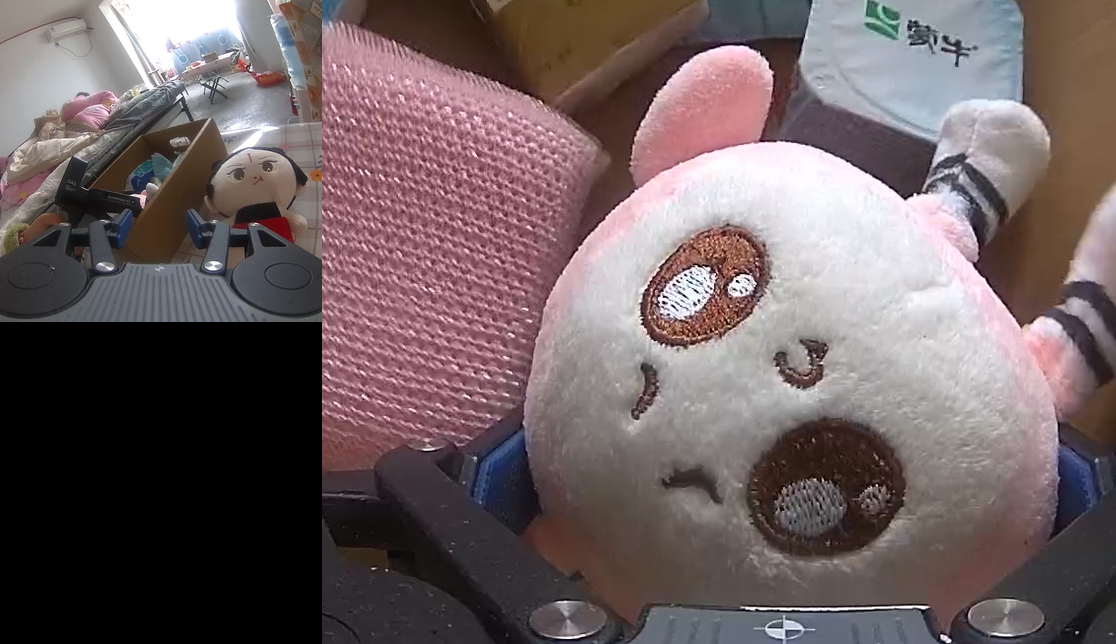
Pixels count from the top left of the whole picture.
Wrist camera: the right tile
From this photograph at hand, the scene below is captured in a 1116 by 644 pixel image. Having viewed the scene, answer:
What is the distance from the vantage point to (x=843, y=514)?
0.306ft

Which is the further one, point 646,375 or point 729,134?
point 729,134

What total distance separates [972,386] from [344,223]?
0.426 feet

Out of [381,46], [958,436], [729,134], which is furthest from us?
[381,46]

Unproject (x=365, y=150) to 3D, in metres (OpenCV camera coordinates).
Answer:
(-0.079, -0.036, 0.148)

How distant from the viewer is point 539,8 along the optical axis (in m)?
0.17

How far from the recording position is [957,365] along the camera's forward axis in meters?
0.09

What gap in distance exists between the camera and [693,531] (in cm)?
9.7

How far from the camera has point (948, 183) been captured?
0.403 ft

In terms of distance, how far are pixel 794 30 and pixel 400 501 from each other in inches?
7.29

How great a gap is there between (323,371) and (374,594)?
92 mm

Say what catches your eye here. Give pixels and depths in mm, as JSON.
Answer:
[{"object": "sealed yogurt cup", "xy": [910, 37], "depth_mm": 167}, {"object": "pink-and-white plush", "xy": [786, 371], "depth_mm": 94}, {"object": "pink knitted cloth", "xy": [381, 263], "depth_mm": 148}]

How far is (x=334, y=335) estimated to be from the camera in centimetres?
14.3

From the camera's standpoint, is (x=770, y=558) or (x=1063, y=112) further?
(x=1063, y=112)

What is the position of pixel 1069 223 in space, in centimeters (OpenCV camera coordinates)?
(8.1, -2.2, 15.7)

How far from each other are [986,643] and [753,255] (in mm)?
57

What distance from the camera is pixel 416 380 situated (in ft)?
0.48

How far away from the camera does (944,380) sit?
0.297 feet
